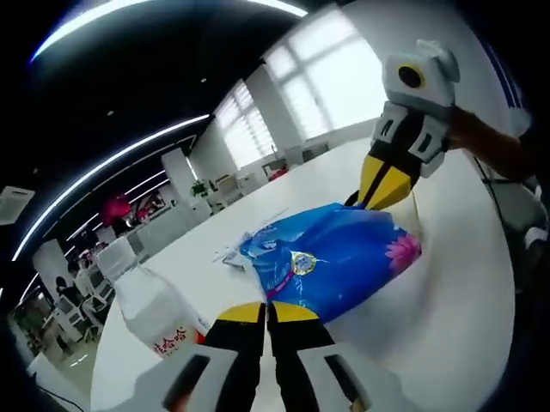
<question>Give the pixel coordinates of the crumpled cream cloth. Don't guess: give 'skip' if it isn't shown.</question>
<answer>skip</answer>
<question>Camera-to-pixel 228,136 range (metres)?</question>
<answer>4.51</answer>
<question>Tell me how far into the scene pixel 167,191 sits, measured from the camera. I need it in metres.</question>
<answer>5.47</answer>
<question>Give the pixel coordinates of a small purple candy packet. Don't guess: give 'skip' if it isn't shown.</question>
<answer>skip</answer>
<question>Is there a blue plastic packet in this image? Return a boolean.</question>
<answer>True</answer>
